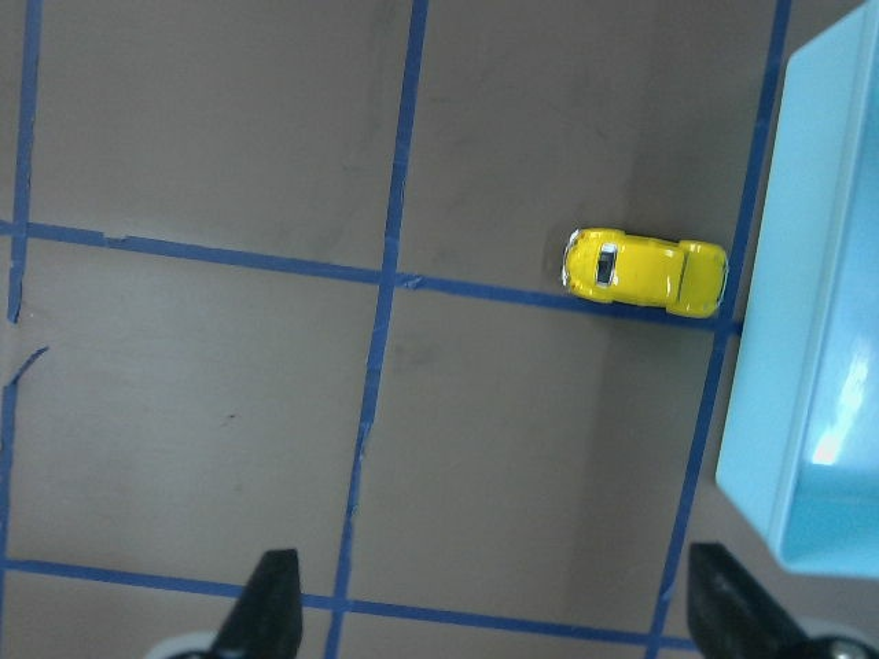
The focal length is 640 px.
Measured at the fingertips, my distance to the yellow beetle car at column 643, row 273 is 11.4 inches.
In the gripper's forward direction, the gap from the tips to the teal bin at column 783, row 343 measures 9.2 inches.
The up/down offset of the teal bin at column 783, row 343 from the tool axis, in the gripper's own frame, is 0.9 inches up.
